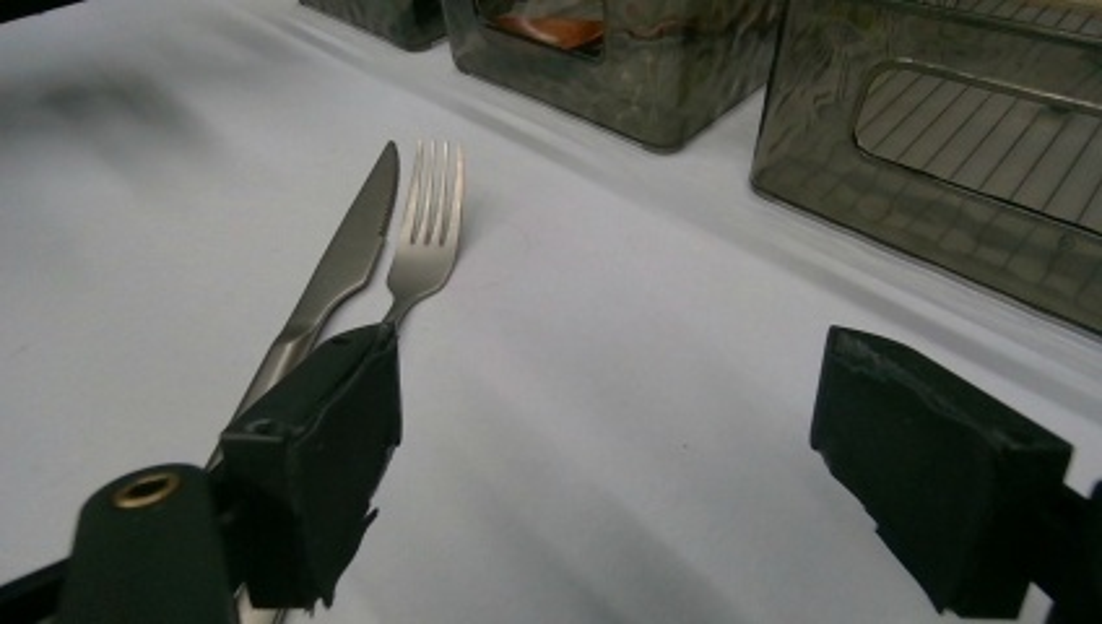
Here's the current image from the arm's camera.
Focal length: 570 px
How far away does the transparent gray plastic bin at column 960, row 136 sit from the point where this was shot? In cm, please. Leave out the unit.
23.4
